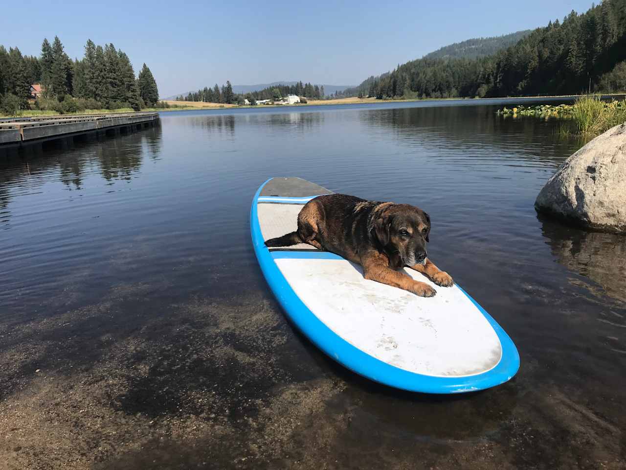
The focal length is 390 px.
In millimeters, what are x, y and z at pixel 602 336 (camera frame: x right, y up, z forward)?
(3967, -1385, 5387)

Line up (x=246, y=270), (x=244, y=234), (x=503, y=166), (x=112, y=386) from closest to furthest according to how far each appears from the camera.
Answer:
1. (x=112, y=386)
2. (x=246, y=270)
3. (x=244, y=234)
4. (x=503, y=166)

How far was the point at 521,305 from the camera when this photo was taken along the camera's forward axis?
20.7ft

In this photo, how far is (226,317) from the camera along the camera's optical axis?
6.41 m

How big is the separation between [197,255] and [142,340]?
347 centimetres

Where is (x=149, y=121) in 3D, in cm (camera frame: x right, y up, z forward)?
(-2979, 2068, 7175)

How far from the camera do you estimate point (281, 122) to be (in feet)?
214

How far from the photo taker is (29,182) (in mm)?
18656

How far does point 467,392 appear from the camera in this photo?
167 inches

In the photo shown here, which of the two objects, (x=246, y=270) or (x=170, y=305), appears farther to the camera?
(x=246, y=270)

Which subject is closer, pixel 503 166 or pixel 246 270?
pixel 246 270

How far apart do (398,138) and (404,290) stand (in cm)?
2744

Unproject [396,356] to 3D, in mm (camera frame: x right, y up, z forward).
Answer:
(938, -1360, 4395)

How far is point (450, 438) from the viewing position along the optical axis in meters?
3.85

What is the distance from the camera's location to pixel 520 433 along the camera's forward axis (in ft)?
12.8

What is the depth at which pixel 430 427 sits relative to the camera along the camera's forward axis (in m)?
3.99

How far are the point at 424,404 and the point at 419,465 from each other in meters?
0.79

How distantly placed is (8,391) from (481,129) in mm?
38889

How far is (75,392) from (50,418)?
44 centimetres

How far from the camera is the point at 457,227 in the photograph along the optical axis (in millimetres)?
10352

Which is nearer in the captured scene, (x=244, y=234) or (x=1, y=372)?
(x=1, y=372)

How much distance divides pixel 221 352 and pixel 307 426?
188cm

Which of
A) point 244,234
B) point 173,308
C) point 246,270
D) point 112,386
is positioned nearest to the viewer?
point 112,386
